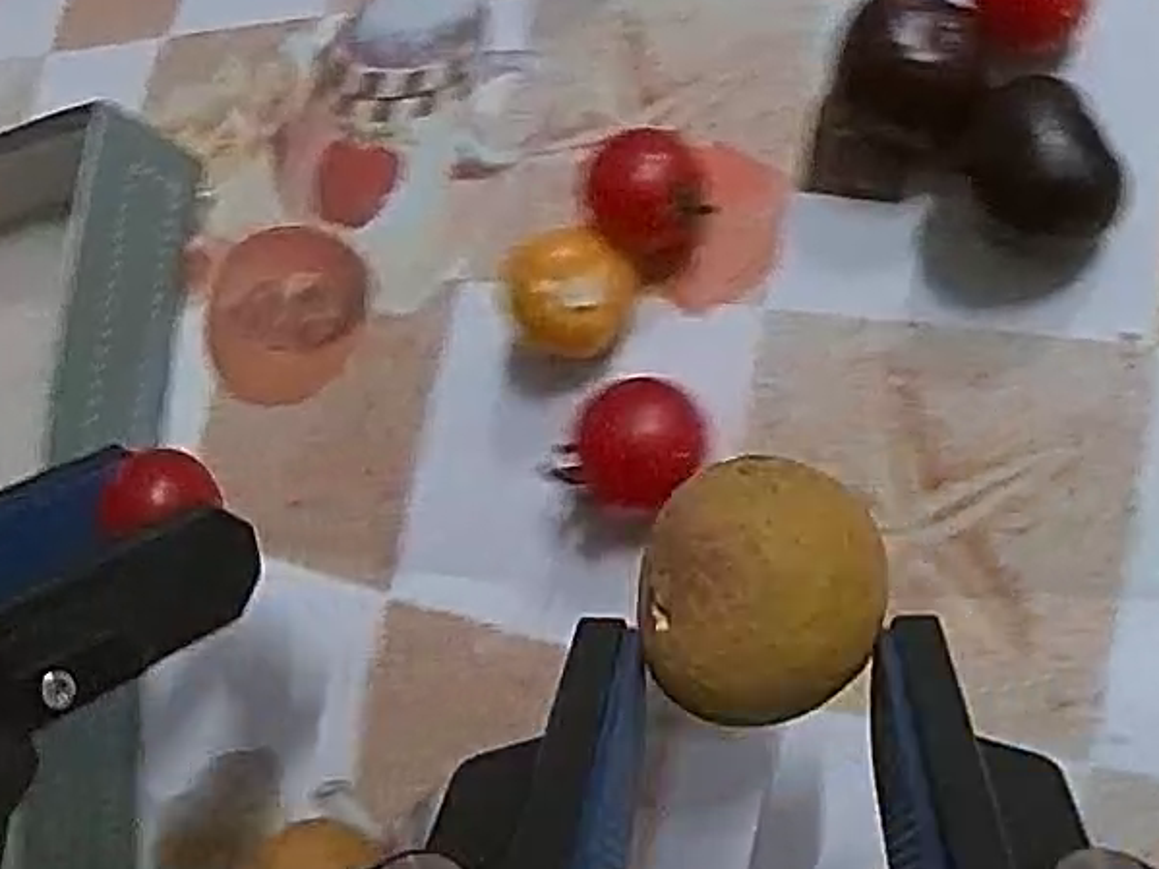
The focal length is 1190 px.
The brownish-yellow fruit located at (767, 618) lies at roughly 112 millimeters from the camera.
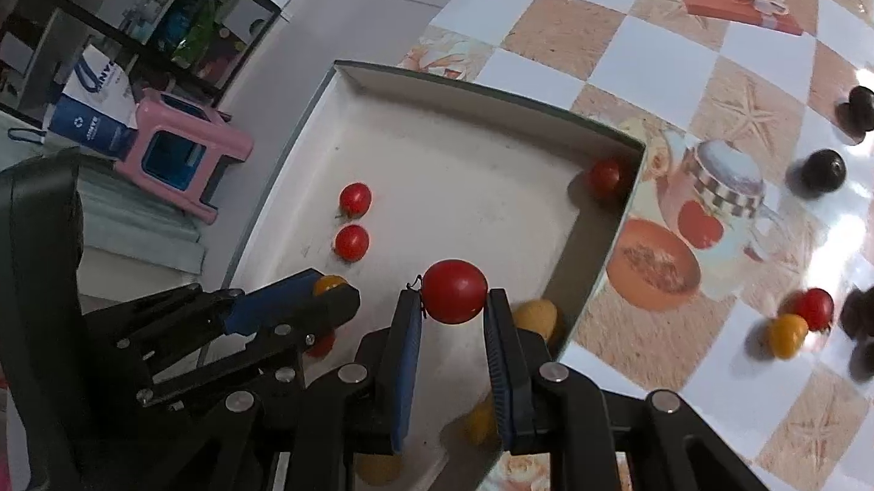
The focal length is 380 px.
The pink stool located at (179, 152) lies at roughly 1141 millimeters from the camera.
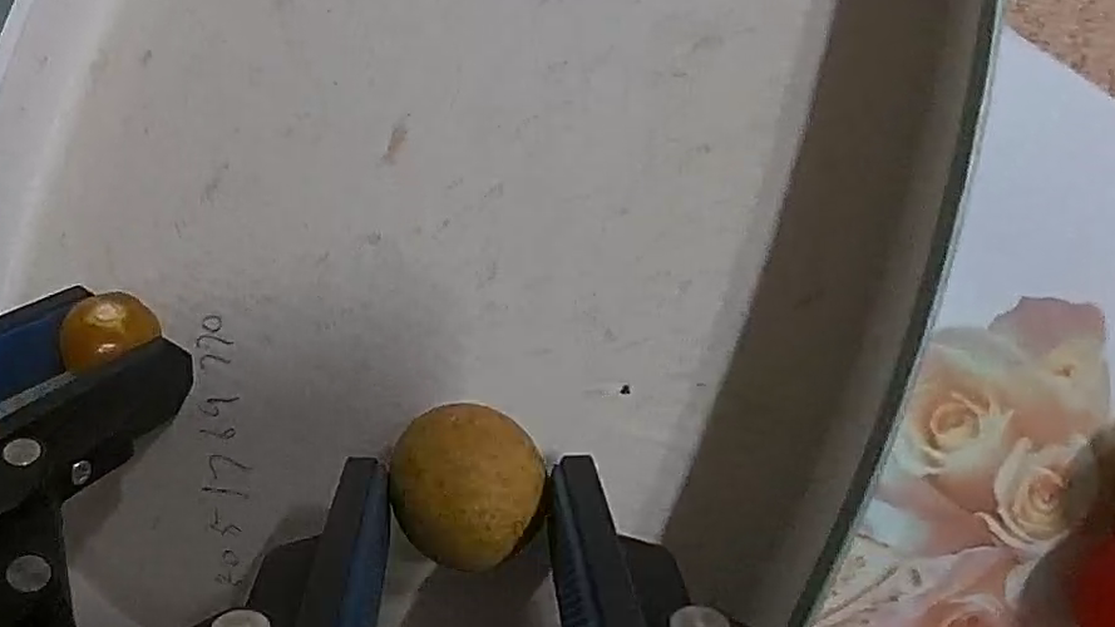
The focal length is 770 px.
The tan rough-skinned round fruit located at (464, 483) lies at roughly 111 millimeters from the camera.
